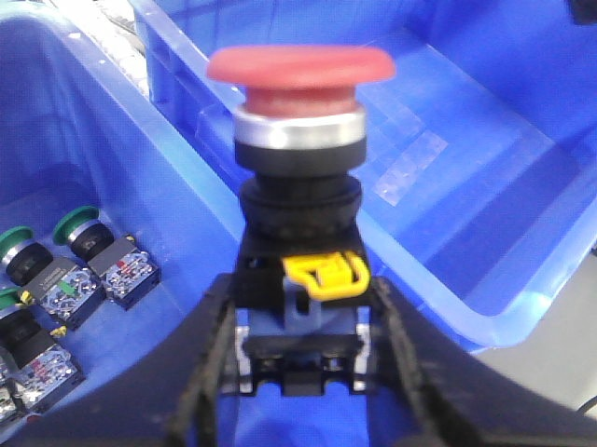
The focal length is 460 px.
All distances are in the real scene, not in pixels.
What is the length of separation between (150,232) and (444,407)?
0.282 meters

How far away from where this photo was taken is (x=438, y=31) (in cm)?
61.4

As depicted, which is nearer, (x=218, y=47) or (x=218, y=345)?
(x=218, y=345)

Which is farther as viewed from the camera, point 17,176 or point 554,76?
point 554,76

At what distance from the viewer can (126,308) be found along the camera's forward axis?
338 mm

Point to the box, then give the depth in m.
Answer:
[485,206], 0.490 m

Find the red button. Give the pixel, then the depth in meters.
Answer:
(298,70), 0.091 meters

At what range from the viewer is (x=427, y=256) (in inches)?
17.30

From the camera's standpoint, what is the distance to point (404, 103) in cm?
54.0

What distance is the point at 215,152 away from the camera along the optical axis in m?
0.292

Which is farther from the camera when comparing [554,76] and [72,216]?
[554,76]

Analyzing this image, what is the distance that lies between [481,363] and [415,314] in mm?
21

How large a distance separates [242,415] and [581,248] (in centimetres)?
23.9

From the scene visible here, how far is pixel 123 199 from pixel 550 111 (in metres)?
0.499

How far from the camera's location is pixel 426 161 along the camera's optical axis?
1.647ft

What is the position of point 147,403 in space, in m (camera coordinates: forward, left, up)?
(0.064, 0.021, -0.027)

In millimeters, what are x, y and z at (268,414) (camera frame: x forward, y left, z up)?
(317, 21, -144)

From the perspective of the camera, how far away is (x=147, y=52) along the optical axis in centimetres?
32.1

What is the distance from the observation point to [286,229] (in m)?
0.105
